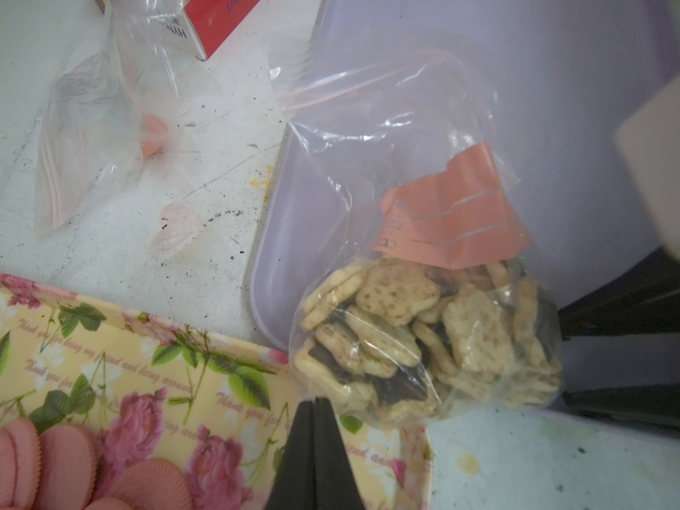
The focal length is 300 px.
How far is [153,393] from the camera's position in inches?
6.00

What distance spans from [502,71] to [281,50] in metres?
0.160

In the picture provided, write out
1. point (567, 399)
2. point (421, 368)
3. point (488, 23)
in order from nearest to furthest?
1. point (421, 368)
2. point (567, 399)
3. point (488, 23)

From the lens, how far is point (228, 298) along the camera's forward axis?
170 millimetres

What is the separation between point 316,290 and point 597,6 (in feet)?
0.914

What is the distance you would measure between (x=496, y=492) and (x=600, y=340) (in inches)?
3.21

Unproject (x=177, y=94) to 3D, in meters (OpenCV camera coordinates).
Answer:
(-0.129, -0.118, 0.226)

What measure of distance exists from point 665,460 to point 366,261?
0.483 ft

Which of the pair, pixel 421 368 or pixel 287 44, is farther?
pixel 287 44

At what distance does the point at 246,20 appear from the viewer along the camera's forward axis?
249 mm

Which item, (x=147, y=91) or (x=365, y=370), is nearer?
(x=365, y=370)

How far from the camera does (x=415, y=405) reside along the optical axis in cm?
11.2

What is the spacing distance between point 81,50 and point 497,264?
14.57 inches

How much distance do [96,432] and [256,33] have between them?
0.922ft

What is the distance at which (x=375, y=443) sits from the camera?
0.143 metres

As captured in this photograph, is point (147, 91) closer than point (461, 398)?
No

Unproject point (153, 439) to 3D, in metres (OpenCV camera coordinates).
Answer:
(-0.093, 0.086, 0.145)

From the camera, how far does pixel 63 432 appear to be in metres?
0.140

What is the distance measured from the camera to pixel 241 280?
0.569ft

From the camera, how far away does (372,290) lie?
0.376ft

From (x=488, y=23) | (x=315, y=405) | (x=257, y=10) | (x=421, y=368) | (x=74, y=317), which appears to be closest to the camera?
(x=315, y=405)

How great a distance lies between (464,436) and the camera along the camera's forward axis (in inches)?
5.68

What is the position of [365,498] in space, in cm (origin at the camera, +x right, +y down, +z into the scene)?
(1.0, 10.0, 13.6)
